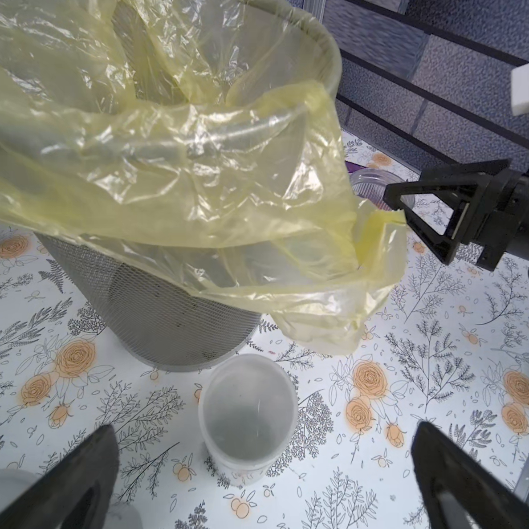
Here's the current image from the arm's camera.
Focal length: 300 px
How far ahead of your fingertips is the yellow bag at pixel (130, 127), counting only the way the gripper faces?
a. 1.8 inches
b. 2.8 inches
a
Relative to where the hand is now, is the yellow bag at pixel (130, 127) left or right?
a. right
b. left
b
